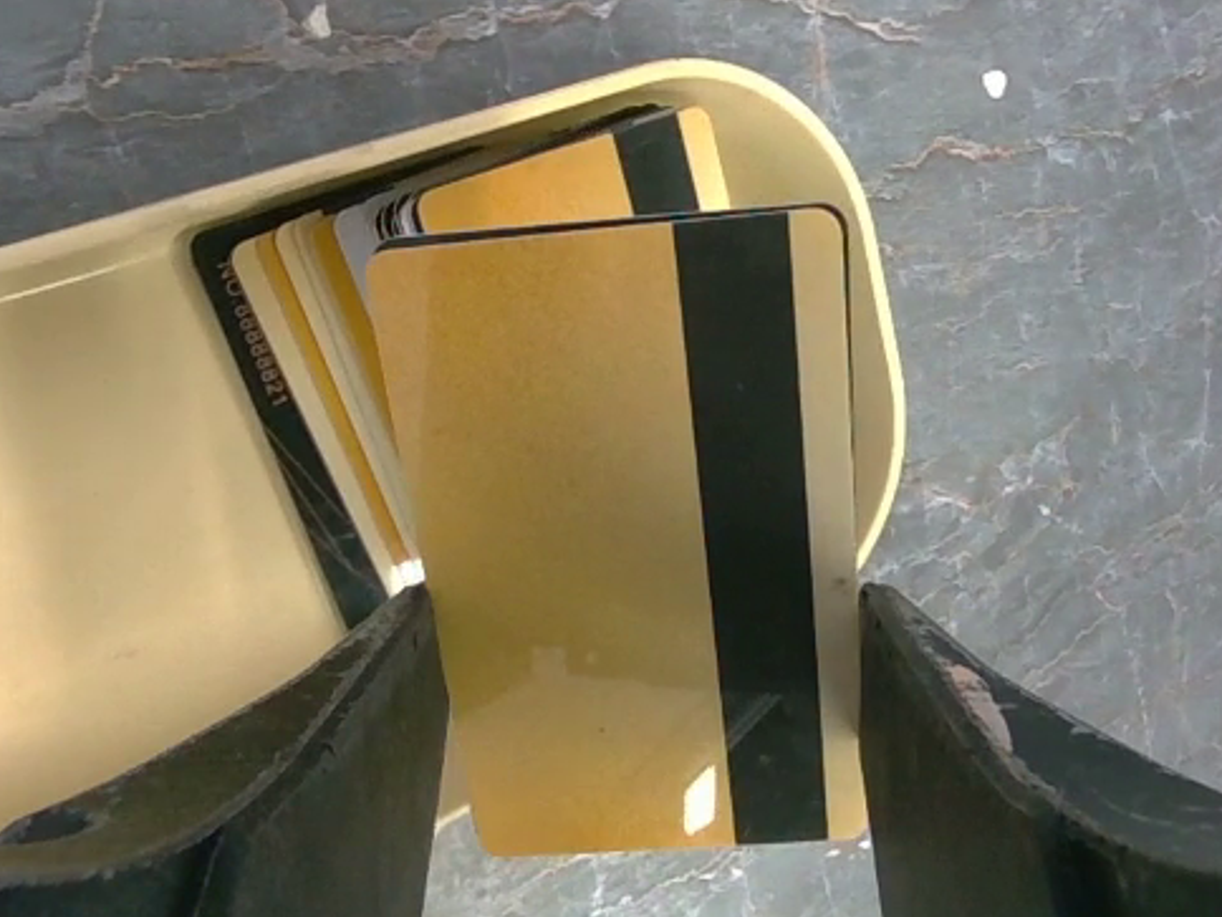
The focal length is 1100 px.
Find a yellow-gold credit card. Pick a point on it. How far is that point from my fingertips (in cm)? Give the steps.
Where the fingertips would meet: at (651, 602), depth ~ 14.9 cm
Yellow-gold credit card: at (614, 354), depth ~ 12.5 cm
Ahead = object depth - fingertip depth = 12.5 - 14.9 = -2.4 cm
Right of the fingertips ~ -0.4 cm
Down from the fingertips ~ -3.1 cm
Total distance = sqrt(ahead**2 + right**2 + down**2) = sqrt((-2.4)**2 + (-0.4)**2 + (-3.1)**2) = 3.9 cm
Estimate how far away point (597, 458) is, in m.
0.13
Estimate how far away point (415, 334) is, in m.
0.12
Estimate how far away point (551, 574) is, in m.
0.13
